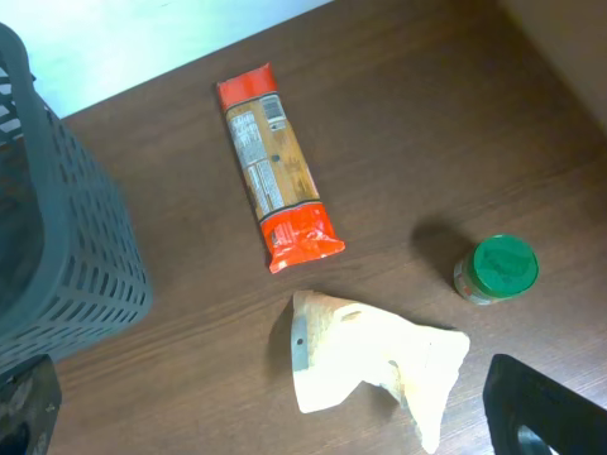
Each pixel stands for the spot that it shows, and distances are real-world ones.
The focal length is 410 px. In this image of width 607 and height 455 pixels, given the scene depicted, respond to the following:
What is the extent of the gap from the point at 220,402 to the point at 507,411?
1.556 ft

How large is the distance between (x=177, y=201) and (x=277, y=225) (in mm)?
162

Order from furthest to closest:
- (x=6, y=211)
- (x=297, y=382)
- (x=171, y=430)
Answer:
(x=6, y=211) → (x=171, y=430) → (x=297, y=382)

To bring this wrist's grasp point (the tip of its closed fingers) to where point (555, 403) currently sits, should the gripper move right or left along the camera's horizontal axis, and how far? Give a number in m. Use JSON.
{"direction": "right", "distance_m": 0.051}

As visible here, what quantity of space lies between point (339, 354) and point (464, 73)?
450 millimetres

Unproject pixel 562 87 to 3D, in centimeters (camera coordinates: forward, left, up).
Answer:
(60.3, -36.7, 19.9)

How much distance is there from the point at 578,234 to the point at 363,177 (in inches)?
10.95

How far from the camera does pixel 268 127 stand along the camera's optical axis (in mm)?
583

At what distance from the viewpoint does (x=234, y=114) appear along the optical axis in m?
0.595

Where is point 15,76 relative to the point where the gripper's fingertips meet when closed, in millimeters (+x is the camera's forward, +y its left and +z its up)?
(230, 234, 161)

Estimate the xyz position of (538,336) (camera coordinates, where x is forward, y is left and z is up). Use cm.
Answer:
(50.5, -27.8, -13.0)

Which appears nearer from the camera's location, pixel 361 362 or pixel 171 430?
pixel 361 362

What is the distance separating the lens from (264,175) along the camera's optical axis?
1.835ft

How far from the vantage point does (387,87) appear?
623mm

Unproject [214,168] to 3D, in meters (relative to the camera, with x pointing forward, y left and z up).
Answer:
(0.602, 0.133, 0.087)

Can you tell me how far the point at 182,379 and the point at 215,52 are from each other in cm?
50.8

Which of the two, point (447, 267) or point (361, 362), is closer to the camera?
point (361, 362)

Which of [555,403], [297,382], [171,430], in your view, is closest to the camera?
[555,403]

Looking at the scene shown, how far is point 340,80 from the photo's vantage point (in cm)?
63.3

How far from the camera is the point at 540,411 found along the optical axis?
78 millimetres

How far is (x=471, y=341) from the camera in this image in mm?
507

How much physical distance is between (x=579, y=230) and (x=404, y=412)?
0.319 m

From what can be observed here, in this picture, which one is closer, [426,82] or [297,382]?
[297,382]

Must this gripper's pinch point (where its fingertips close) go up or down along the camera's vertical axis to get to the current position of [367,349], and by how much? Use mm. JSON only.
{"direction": "down", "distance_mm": 100}

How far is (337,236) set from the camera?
1.782 ft

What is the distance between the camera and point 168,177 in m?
0.603

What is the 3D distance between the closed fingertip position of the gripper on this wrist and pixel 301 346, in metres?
0.387
